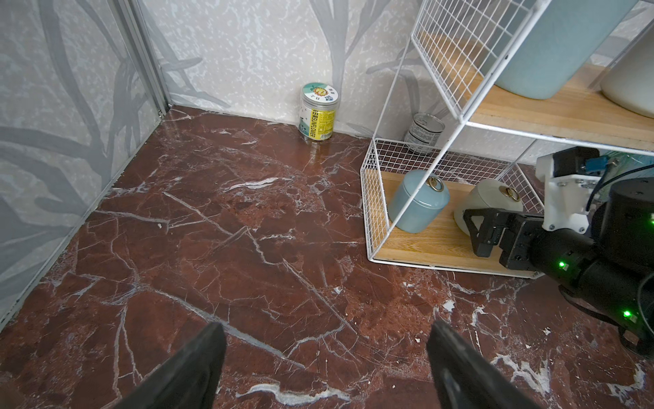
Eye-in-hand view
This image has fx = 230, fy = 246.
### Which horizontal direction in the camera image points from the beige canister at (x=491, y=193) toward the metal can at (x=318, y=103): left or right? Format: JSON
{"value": "left"}

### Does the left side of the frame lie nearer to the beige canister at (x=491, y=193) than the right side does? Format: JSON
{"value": "no"}

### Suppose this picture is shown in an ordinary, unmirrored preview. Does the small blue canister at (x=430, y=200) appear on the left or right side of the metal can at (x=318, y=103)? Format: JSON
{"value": "right"}

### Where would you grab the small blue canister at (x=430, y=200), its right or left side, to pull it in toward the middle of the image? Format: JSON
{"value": "left"}

